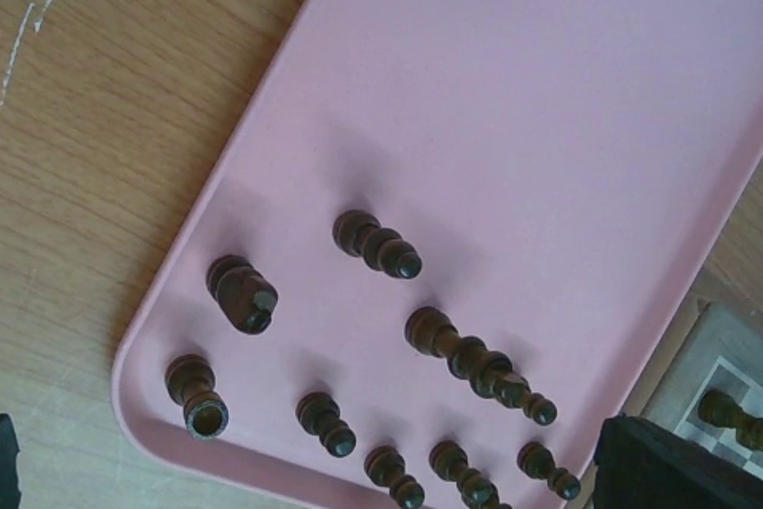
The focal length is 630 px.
Planning a pinch grasp on the dark pawn located at (359, 233): how wide is it?
=> 0.014 m
depth of the dark pawn located at (359, 233)
=> 0.218 m
I'm wondering how far the dark pawn located at (359, 233) is from the pink tray located at (548, 55).
=> 0.105 m
